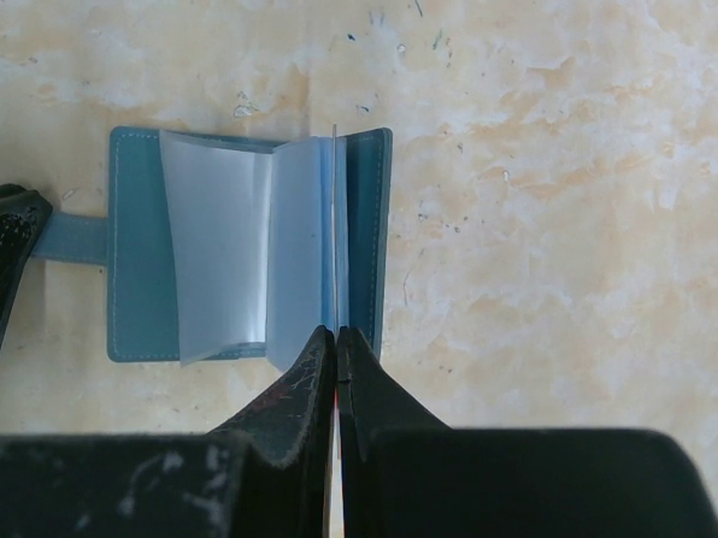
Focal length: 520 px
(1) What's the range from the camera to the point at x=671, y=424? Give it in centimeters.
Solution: About 32.3 cm from the camera.
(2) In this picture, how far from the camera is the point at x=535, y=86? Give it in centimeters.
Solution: Maybe 27.5 cm.
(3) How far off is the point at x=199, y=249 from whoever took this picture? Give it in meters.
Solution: About 0.235 m from the camera.
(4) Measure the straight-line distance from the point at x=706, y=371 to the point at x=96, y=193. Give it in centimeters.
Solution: About 36.1 cm apart.
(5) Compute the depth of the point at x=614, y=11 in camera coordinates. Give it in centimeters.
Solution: 28.1 cm from the camera.
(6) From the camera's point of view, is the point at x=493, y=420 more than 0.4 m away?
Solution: No.
